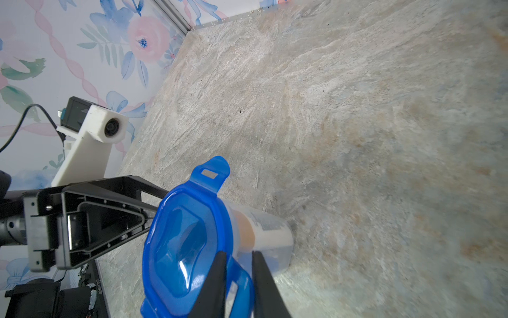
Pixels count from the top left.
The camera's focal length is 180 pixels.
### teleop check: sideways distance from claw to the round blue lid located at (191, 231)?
3.8 cm to the left

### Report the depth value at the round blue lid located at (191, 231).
12.8 cm

